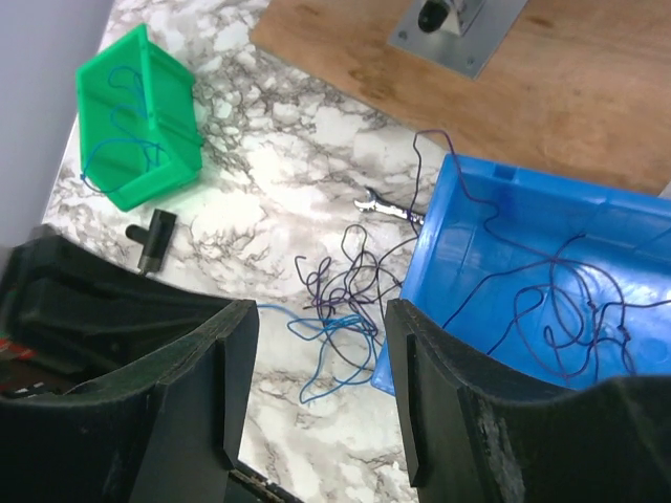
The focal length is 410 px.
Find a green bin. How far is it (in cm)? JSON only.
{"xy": [141, 141], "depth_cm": 54.7}
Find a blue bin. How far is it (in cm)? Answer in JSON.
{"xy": [546, 210], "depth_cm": 25.8}
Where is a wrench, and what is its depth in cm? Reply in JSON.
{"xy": [373, 203], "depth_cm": 39.3}
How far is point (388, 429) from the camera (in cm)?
35.9
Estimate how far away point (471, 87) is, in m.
0.36
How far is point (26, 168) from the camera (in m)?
0.64
